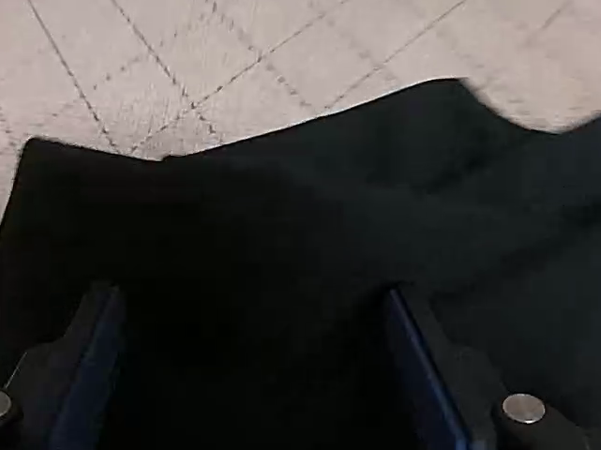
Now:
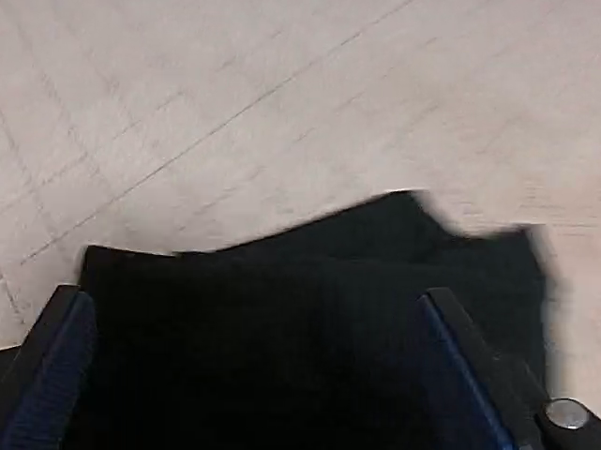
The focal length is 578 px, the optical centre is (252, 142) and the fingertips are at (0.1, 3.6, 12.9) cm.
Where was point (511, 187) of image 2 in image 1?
[561, 85]
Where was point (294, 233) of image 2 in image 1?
[315, 128]
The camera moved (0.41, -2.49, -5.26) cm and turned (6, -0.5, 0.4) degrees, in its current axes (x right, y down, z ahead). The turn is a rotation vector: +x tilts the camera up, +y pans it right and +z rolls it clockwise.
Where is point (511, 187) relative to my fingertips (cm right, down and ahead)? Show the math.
Same point in image 1: (561, 85)
Lens distortion: too large to triangulate
Estimated depth ≈ 28.1 cm
Right of the camera ≈ 13.6 cm
Down from the camera ≈ 2.4 cm
Offset = (right, down, depth) − fingertips = (13.6, 2.4, 28.1) − (0.1, 3.6, 12.9) = (13.5, -1.2, 15.2) cm
Would the fingertips close on that exact spot? no
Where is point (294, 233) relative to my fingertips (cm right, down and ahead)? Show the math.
Same point in image 1: (315, 128)
Lens distortion: small
With the camera's turn undone = (315, 128) rotated by (-6, 0.5, -0.4) degrees = (320, 188)
Shift in y = 188 − 233 = -45 px
Pixels from centre = 188 − 142 = 46 px
Depth = (focal length × move down − pixels from centre × move ahead) ÷ shift = (578 × (-2.49) − 46 × (-5.26)) ÷ (-45) = (-1439.22 − (-241.96)) ÷ (-45) = -1197.26 ÷ (-45) = 26.6 cm
Right of the camera = (x − centre x) × depth ÷ focal length = (294 − 252) × 26.6 ÷ 578 = 1.9 cm
Down from the camera = (y − centre y) × depth ÷ focal length = (233 − 142) × 26.6 ÷ 578 = 4.2 cm
Offset = (right, down, depth) − fingertips = (1.9, 4.2, 26.6) − (0.1, 3.6, 12.9) = (1.8, 0.6, 13.7) cm
Would the fingertips close on that exact spot? no
